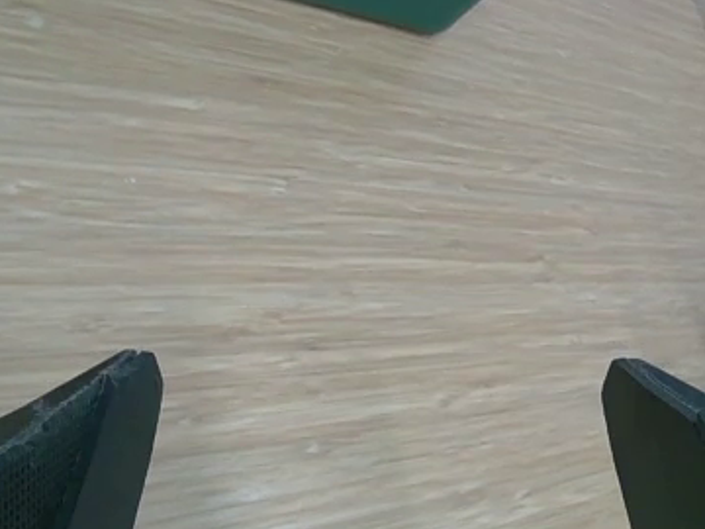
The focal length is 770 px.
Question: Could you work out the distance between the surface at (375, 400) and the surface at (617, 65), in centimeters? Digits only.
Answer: 35.8

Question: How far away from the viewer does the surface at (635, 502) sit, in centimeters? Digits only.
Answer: 12.8

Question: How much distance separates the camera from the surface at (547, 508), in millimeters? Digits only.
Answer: 325

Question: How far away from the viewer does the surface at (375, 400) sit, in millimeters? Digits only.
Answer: 302

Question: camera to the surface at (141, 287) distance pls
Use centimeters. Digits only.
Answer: 27.1

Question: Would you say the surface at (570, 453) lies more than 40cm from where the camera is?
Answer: No

